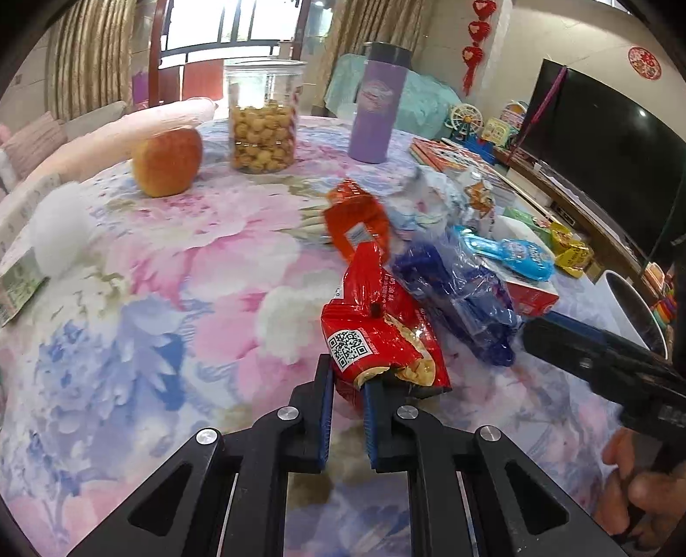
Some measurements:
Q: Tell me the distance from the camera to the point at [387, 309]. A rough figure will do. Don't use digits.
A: thirteen centimetres
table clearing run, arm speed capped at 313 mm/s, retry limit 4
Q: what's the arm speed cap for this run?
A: 313 mm/s
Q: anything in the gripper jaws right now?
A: a red snack wrapper
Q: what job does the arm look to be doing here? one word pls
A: tidying
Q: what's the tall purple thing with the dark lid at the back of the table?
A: a tumbler or bottle
